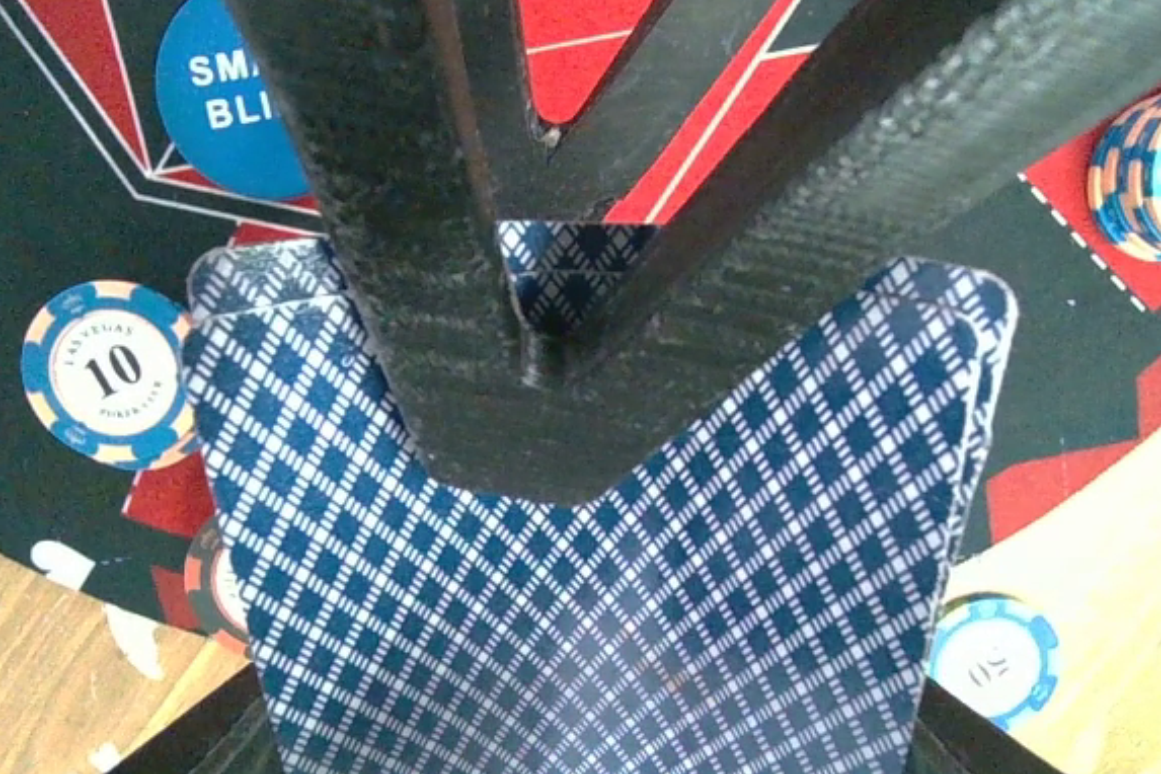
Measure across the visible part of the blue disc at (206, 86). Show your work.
Actual span: about 4.2 cm
Endpoints: (175, 17), (257, 198)
Span in pixels = sqrt((257 - 175)^2 + (198 - 17)^2) = 199 px
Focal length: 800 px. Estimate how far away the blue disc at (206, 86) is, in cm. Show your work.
Depth = focal length * actual span / span in pixels = 800 * 4.2 / 199 = 16.9 cm
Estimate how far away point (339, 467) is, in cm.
6.1
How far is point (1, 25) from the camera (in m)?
0.17
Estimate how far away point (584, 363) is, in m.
0.05
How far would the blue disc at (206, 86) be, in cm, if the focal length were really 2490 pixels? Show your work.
Depth = focal length * actual span / span in pixels = 2490 * 4.2 / 199 = 52.6 cm
